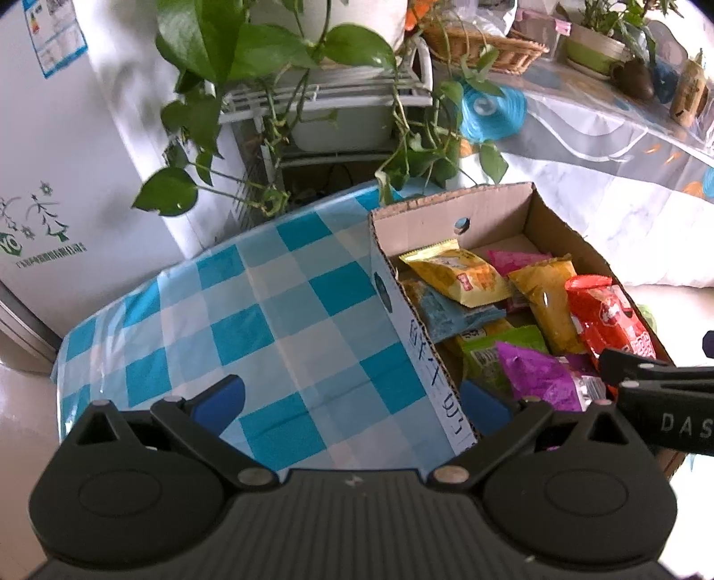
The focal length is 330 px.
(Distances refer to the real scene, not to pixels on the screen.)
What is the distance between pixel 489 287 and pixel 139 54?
0.415 meters

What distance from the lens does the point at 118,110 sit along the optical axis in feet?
0.706

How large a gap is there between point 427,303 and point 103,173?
1.150 ft

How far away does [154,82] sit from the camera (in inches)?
10.20

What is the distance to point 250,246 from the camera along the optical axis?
0.391m

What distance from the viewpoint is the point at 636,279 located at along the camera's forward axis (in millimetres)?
598

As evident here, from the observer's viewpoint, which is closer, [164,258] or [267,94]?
[267,94]

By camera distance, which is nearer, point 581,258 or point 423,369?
point 423,369

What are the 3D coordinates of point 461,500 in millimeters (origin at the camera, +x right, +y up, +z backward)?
(21, -38, -52)

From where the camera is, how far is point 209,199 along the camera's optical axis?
0.433 m

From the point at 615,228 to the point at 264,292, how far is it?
0.630 meters

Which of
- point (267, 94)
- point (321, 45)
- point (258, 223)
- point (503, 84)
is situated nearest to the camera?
point (321, 45)

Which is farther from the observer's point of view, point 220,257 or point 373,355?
point 220,257

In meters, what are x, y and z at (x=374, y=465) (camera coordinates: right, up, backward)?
(0.016, -0.125, -0.226)

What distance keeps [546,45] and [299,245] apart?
619mm

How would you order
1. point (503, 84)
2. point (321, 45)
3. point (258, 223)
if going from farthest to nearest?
point (258, 223) → point (503, 84) → point (321, 45)

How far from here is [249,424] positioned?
0.249 meters

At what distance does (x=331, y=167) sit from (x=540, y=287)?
0.650m

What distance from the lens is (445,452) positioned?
0.228 metres

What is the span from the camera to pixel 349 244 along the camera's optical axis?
14.84 inches

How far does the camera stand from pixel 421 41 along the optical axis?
0.283 metres

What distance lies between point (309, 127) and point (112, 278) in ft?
1.379

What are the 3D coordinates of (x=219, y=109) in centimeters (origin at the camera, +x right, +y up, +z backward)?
(-11.8, 16.7, -24.2)
